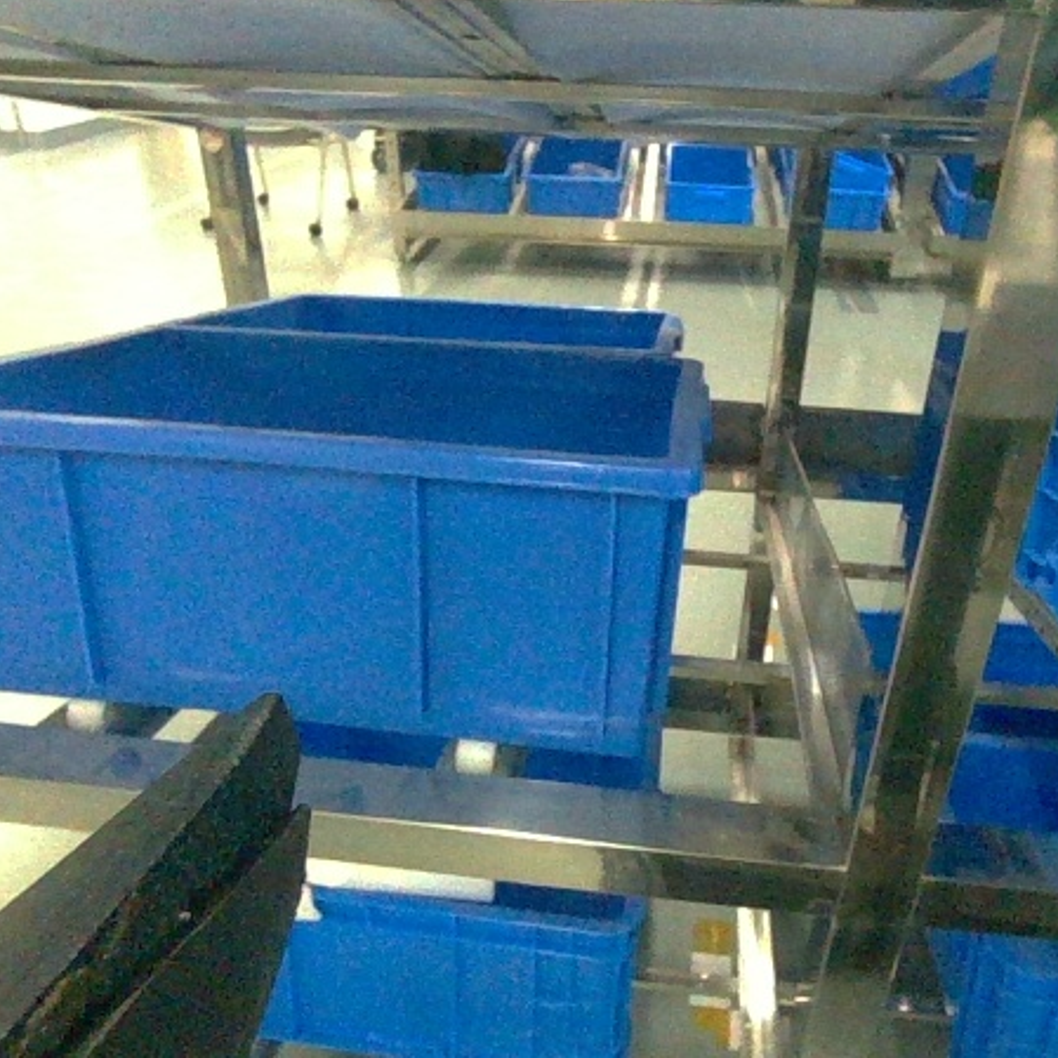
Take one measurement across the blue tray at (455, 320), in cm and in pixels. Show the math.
Real size ≈ 47.0 cm
Edge pixels: (235, 308), (682, 333)
Size in pixels = √((682 − 235)² + (333 − 308)²) = 448 px
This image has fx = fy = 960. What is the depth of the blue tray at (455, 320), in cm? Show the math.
Depth = focal length × real size / size in pixels = 960 × 47.0 / 448 = 100.7 cm
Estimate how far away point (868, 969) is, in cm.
49.1
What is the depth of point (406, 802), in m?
0.49
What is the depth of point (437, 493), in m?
0.47
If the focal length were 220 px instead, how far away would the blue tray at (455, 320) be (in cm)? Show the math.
Depth = focal length × real size / size in pixels = 220 × 47.0 / 448 = 23.1 cm
